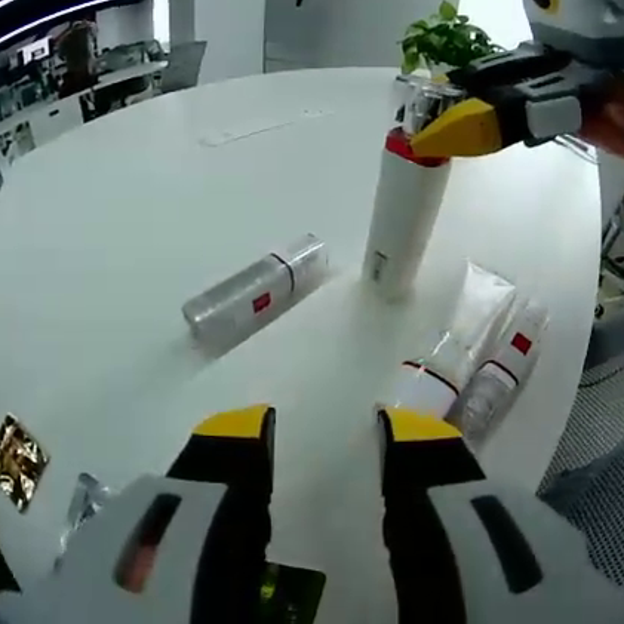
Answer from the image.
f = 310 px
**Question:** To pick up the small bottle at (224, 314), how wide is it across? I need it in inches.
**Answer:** Approx. 1.7 inches

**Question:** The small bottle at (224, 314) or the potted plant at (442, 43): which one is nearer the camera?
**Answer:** The small bottle

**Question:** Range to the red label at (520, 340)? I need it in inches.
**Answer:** Approx. 7.5 inches

